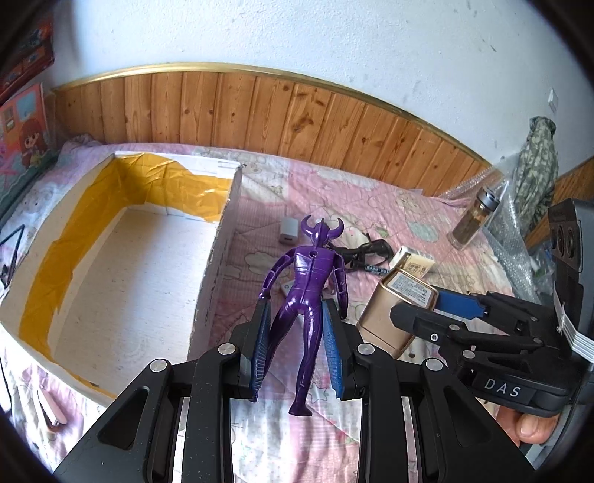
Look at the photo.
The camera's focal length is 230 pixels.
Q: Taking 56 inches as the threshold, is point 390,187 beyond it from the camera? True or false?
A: false
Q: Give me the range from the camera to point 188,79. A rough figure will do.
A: 16 inches
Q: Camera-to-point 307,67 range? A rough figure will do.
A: 16 inches
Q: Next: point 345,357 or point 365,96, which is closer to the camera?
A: point 345,357
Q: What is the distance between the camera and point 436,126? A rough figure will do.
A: 20 inches
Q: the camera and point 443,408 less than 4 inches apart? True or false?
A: true
